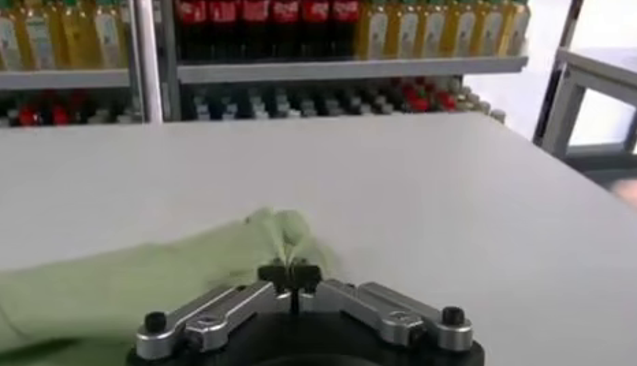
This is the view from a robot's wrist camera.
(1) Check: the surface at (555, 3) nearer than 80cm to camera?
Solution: nope
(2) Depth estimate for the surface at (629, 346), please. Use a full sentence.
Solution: The distance from the camera to the surface at (629, 346) is 29cm.
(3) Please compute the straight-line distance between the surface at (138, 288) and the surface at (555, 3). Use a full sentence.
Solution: The distance of the surface at (138, 288) from the surface at (555, 3) is about 188cm.
